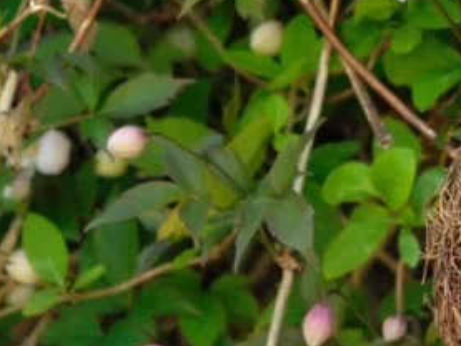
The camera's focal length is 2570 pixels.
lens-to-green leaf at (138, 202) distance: 815 millimeters
